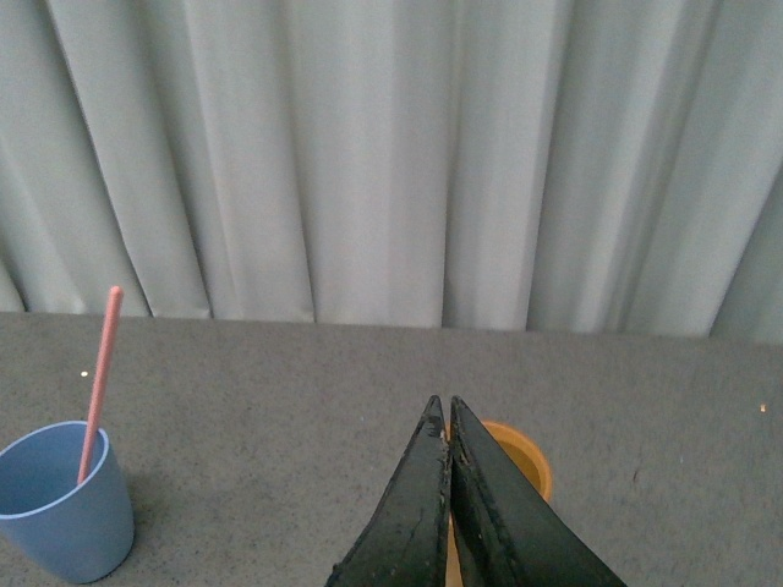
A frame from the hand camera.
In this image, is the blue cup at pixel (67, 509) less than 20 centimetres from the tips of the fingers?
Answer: Nope.
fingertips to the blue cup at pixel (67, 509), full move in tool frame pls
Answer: 21.4 centimetres to the left, 19.8 centimetres down, 12.1 centimetres forward.
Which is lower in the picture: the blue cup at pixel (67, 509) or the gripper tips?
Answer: The blue cup at pixel (67, 509).
